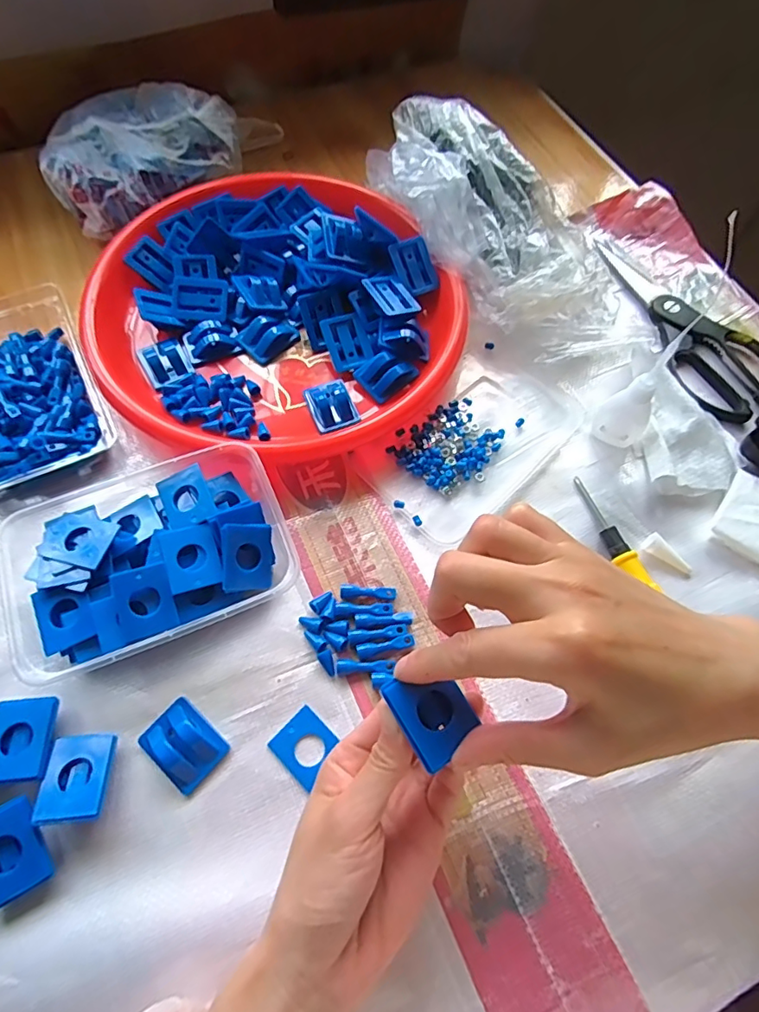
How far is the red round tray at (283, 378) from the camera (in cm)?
43.2
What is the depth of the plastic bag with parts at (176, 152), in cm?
50.5
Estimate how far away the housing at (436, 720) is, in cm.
24.8
